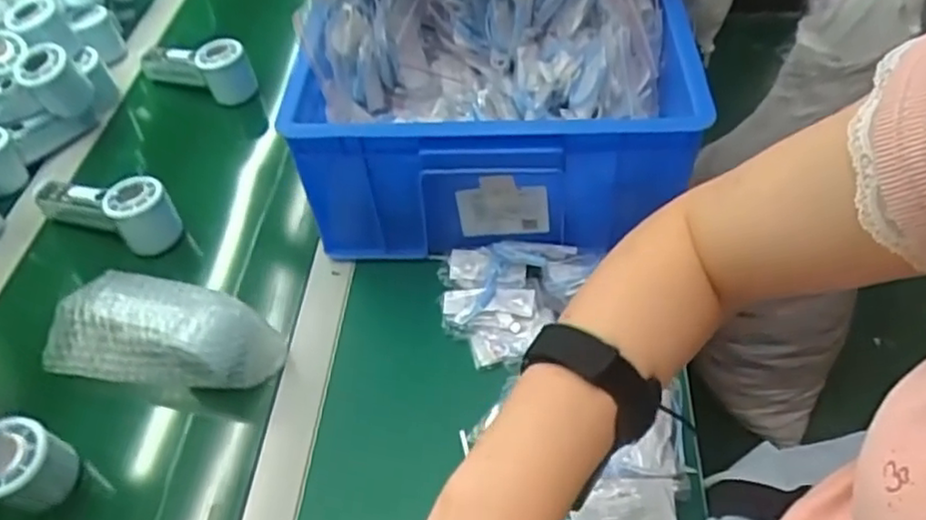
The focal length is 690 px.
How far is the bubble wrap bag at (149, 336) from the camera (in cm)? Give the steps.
Opposite edges: (53, 316), (287, 351)
Real size ≈ 19.8 cm
Apparent size = √((287 - 53)² + (351 - 316)²) = 237 px
Distance = focal length × real size / apparent size = 690 × 19.8 / 237 = 57.6 cm
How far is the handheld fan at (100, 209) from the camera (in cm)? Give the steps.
Opposite edges: (44, 183), (179, 239)
Real size ≈ 14.8 cm
Apparent size = √((179 - 44)² + (239 - 183)²) = 146 px
Distance = focal length × real size / apparent size = 690 × 14.8 / 146 = 69.9 cm
